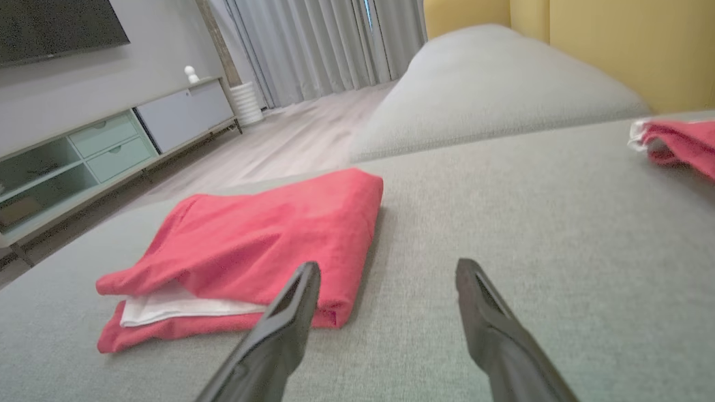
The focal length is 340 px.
1. Under 5.5 ft from the camera, the point at (142, 27)?
no
2. Which is more close to camera, the point at (335, 20) or the point at (54, 295)?
point at (54, 295)
3. If I'm looking through this camera, how far away is the point at (604, 182) (feet)? Number only.
0.8
4. Which is further off, the point at (631, 332) or the point at (332, 135)?
point at (332, 135)
5. The point at (29, 106) — depth (feet)? Number only.
6.5
6. Estimate the distance that separates the point at (29, 106) and the point at (631, 332). I need it in feet. Number only.
9.0
